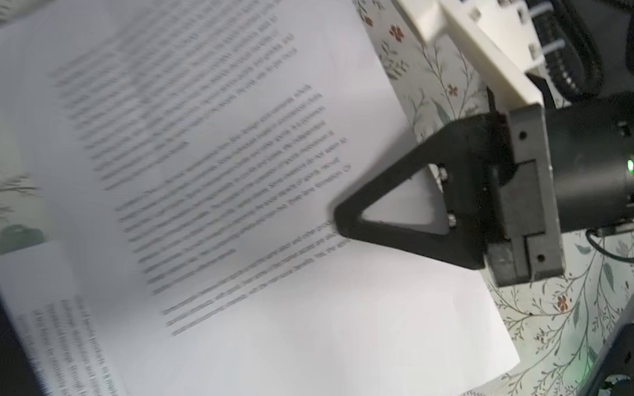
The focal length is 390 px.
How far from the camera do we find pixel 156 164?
254 mm

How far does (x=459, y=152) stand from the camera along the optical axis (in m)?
0.172

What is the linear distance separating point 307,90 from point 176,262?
0.396 ft

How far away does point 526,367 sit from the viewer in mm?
326

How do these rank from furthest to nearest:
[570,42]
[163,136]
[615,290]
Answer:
[615,290], [163,136], [570,42]

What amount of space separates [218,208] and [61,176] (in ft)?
0.323

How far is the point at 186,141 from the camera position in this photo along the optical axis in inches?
9.76

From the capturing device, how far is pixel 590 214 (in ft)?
0.507

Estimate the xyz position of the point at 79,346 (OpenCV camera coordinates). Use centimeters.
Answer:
(-12.9, 7.9, 24.0)

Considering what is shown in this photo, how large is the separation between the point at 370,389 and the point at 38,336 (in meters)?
0.181

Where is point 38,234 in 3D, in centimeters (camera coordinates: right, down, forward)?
(-15.4, 2.1, 25.5)

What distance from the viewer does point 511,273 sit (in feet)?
0.479

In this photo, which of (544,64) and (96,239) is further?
(96,239)

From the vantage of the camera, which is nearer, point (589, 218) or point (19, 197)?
point (589, 218)

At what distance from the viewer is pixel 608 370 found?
1.139 ft

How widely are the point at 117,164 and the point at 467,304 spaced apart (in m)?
0.218

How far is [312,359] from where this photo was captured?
217 millimetres

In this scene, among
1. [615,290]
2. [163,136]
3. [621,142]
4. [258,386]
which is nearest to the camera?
[621,142]

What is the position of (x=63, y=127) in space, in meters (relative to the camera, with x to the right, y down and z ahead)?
(-0.147, -0.038, 0.272)

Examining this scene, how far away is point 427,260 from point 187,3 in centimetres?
19.2

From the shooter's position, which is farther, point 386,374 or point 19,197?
point 19,197

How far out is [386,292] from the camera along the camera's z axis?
8.08 inches

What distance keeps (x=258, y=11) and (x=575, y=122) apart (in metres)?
0.175
